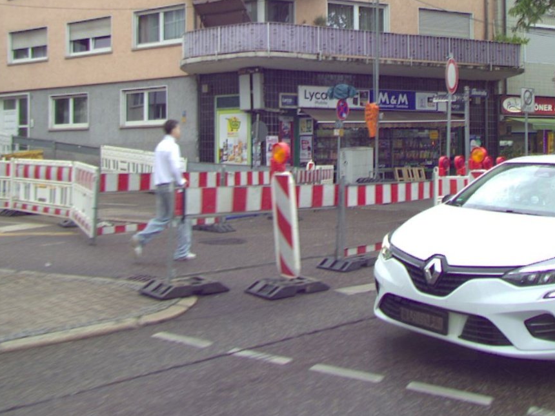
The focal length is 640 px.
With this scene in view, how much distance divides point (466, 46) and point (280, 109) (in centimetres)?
696

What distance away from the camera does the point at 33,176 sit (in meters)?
12.1

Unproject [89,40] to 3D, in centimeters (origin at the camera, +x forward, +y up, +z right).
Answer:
(2470, 636, -744)

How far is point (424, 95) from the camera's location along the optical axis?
22.7 meters

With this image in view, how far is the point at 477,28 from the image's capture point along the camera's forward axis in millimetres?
23601

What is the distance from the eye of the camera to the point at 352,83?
18.1m

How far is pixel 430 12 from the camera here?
74.9 ft

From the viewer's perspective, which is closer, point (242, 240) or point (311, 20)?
point (242, 240)

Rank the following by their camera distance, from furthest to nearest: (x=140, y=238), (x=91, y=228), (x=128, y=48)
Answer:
(x=128, y=48) > (x=91, y=228) > (x=140, y=238)

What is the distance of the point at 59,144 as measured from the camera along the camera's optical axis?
2367 cm

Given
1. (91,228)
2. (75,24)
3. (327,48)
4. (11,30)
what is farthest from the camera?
(11,30)

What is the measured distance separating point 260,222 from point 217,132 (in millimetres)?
9843

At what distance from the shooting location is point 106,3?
77.7ft

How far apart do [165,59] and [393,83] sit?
8.14 metres

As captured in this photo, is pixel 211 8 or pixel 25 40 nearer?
pixel 211 8

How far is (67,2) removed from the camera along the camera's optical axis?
81.2 ft

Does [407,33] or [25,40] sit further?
[25,40]

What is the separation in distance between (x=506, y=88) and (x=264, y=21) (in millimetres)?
10476

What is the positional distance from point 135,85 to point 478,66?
12.4m

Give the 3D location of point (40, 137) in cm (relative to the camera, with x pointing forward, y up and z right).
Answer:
(2403, 256, -895)

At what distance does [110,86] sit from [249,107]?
21.7 feet

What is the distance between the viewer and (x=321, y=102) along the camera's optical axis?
21132mm

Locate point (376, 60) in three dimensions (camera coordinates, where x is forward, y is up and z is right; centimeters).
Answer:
(2037, 457, 320)
